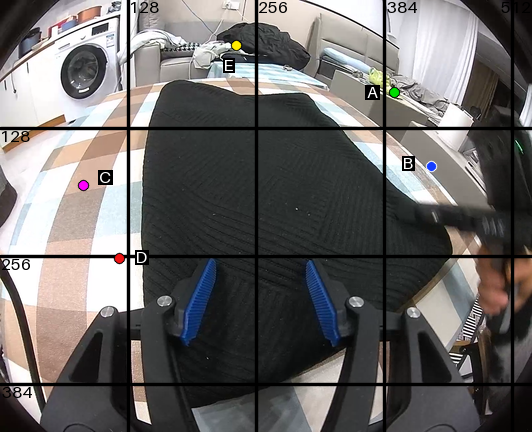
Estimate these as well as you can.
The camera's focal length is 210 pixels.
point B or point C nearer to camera Point C.
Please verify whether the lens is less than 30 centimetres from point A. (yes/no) No.
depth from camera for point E About 139.8 centimetres.
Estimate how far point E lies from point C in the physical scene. About 190.3 centimetres.
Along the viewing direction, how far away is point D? About 15.2 centimetres.
